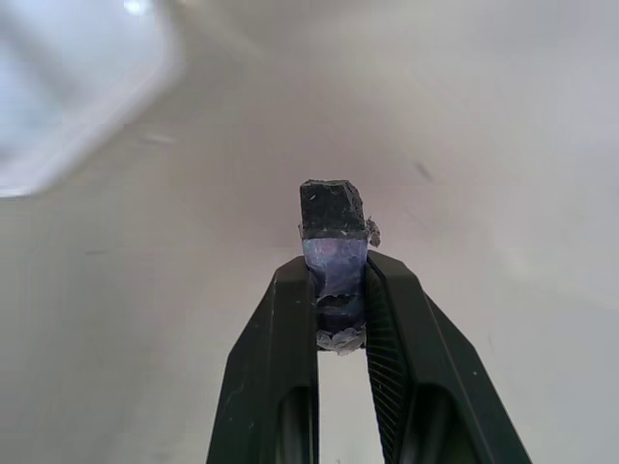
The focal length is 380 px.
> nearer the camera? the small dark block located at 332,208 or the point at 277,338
The point at 277,338
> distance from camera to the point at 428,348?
6.3 centimetres
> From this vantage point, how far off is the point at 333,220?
8.4 centimetres
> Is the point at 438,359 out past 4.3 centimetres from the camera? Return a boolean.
True
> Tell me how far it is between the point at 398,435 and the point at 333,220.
4.3 centimetres
